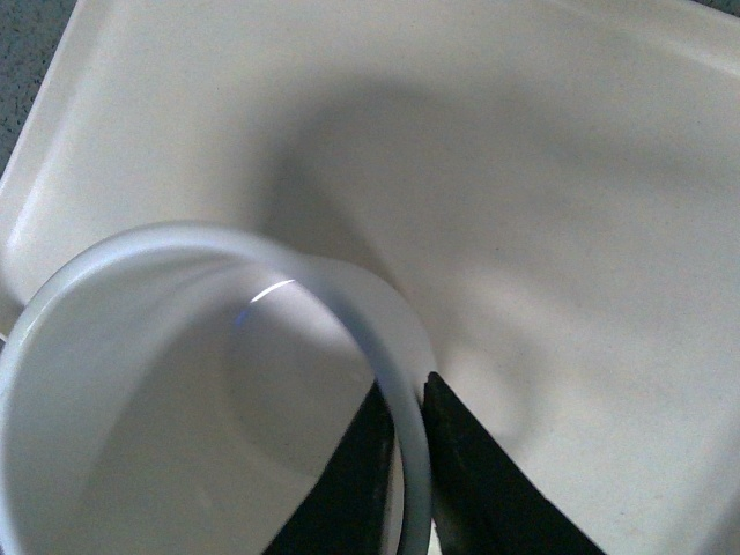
viewer distance to the spot at pixel (507, 244) (millimeters): 161
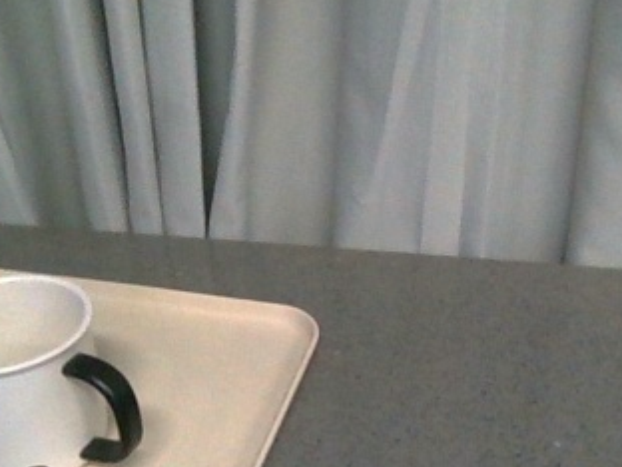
viewer distance to the spot at pixel (521, 170) (millimeters): 638
